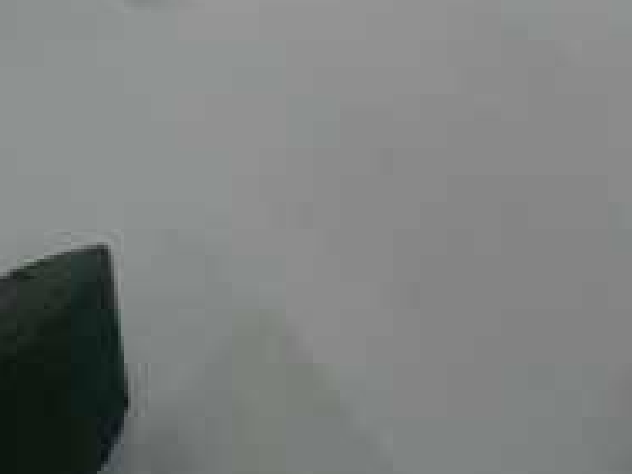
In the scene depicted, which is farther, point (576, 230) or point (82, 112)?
point (82, 112)

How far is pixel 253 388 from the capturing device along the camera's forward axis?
0.108 meters

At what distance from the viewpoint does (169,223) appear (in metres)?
0.122

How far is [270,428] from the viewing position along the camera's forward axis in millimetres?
104

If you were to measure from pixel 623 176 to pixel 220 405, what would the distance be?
7.3 centimetres

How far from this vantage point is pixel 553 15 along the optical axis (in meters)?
0.133

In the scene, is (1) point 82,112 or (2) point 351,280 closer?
(2) point 351,280

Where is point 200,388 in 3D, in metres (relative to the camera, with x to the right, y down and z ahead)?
(-0.016, 0.022, 0.109)

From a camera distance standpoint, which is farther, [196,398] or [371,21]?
[371,21]

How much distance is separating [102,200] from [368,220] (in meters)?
0.044

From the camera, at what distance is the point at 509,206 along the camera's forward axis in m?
0.116

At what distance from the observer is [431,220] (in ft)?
0.382

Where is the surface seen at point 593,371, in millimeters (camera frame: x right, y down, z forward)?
(40, 20, 102)

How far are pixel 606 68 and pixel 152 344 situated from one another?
90 millimetres

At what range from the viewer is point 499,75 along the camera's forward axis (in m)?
0.128

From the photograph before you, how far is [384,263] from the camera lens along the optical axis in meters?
0.114

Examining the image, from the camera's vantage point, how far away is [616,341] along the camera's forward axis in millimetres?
104

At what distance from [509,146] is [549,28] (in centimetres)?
2.8

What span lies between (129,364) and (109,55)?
60mm

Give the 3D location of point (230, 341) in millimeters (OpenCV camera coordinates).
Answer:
(-12, 15, 111)
